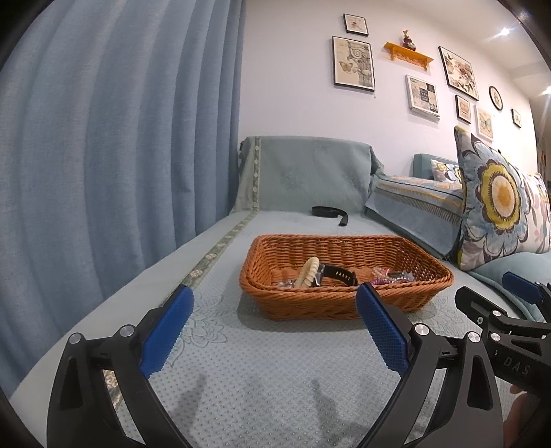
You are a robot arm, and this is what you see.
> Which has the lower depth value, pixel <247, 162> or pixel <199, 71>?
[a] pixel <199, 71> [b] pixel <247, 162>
a
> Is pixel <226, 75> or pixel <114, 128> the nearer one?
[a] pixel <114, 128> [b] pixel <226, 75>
a
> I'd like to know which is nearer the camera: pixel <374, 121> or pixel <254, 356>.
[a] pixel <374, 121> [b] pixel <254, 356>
b
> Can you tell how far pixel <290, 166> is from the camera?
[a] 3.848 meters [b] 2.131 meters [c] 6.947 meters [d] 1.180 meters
d
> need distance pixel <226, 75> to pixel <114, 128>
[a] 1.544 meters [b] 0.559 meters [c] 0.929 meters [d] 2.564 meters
c
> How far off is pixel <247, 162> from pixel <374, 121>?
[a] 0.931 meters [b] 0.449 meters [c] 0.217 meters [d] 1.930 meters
a
